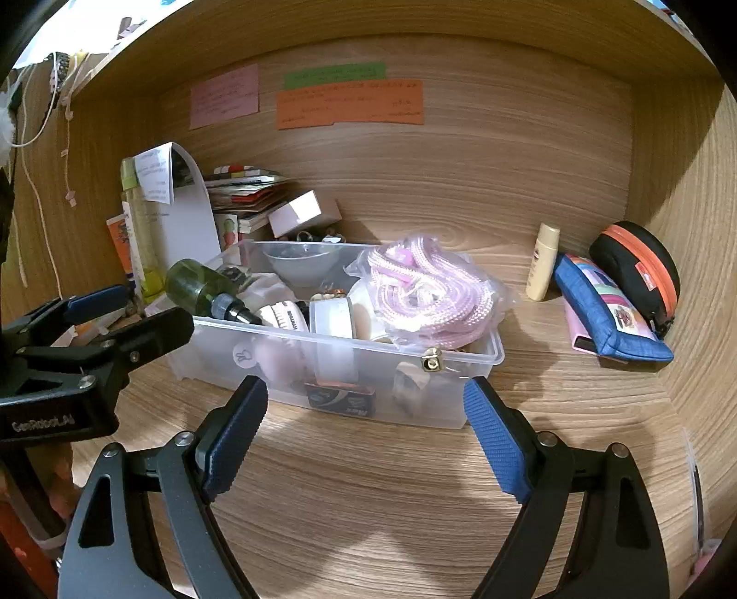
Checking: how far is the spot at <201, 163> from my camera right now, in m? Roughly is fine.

0.39 m

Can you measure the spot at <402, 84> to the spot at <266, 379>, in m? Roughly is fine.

0.37 m

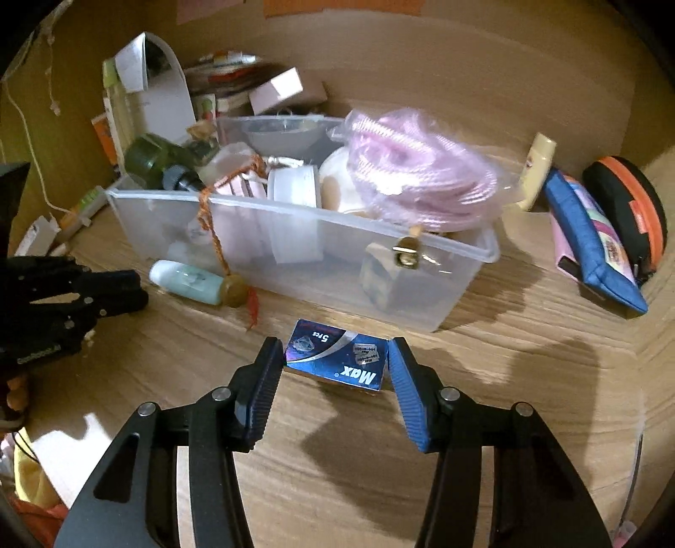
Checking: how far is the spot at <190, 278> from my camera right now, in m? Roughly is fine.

0.16 m

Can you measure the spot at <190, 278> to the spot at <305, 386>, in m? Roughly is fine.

0.11 m

